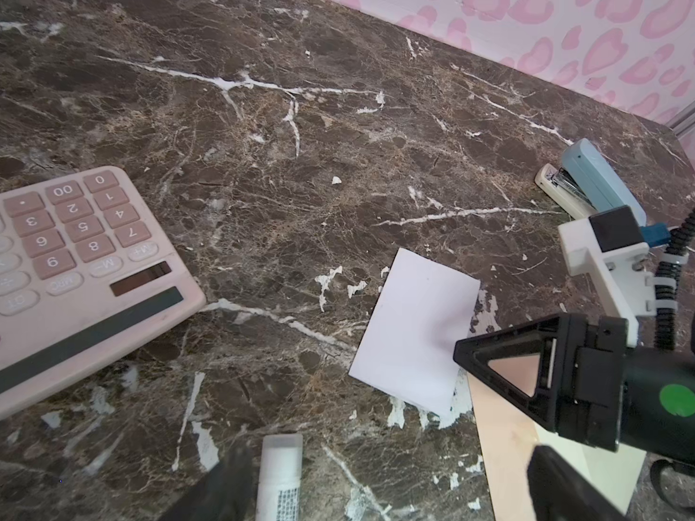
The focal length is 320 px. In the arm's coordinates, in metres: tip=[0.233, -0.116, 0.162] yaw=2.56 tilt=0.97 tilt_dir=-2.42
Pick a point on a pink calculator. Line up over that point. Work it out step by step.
Pink calculator: pixel (59, 292)
Where the gripper would land: (307, 458)
Offset right in the image ≈ -0.157 m
Offset up in the image ≈ 0.084 m
Image right, in the arm's axes = (cos(yaw), sin(yaw)) = (cos(2.56), sin(2.56)) = (-0.836, 0.549)
Image up, in the arm's axes = (-sin(yaw), cos(yaw)) = (-0.549, -0.836)
Move = offset right × image right + offset up × image up = -0.157 × (-0.836, 0.549) + 0.084 × (-0.549, -0.836) = (0.085, -0.156) m
New position = tip + move = (0.233, -0.116) + (0.085, -0.156) = (0.318, -0.272) m
Distance to move = √(0.085² + (-0.156)²) = 0.178 m
Lined up before moving (within 0.02 m)? 0.178 ≥ 0.02, so no
